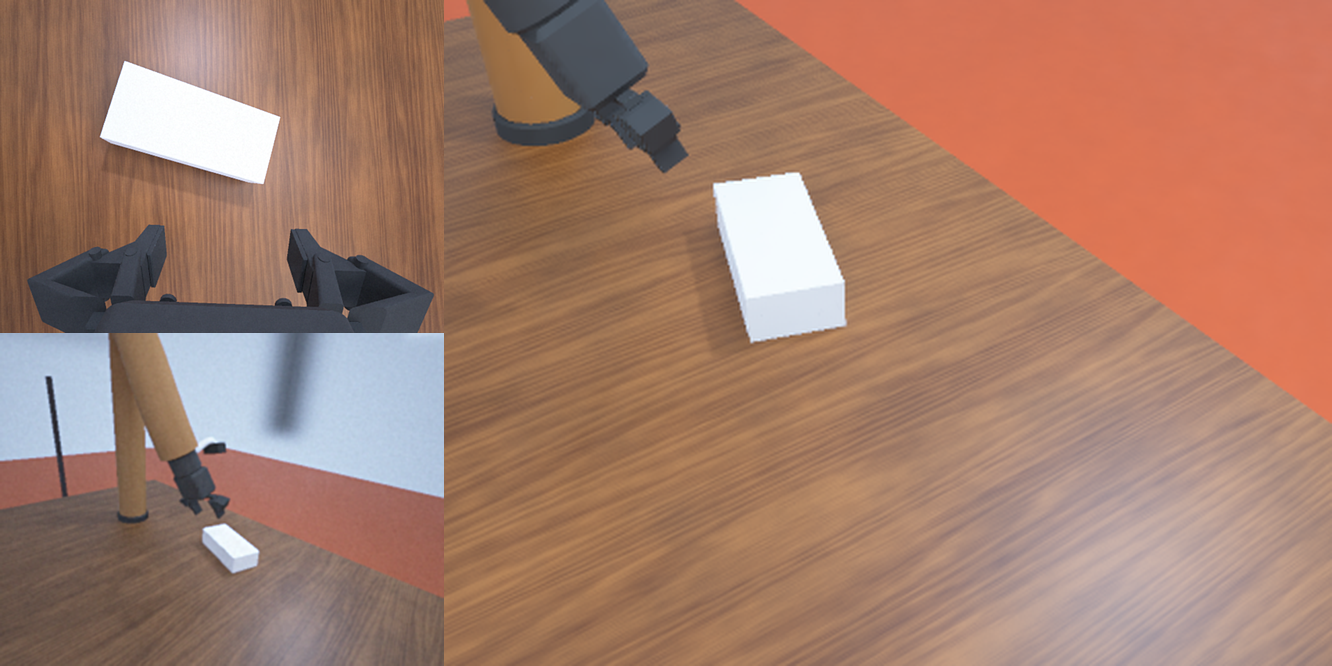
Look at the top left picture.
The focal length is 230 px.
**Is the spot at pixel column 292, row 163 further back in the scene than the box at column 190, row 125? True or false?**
True

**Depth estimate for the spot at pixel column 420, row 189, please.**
The camera is 31.9 centimetres from the spot at pixel column 420, row 189.

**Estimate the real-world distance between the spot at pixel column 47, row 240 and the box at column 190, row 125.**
Around 16.9 centimetres, point to point.

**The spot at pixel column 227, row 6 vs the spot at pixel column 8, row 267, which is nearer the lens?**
It's the spot at pixel column 8, row 267.

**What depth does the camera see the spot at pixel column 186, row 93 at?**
Close to 20.9 centimetres.

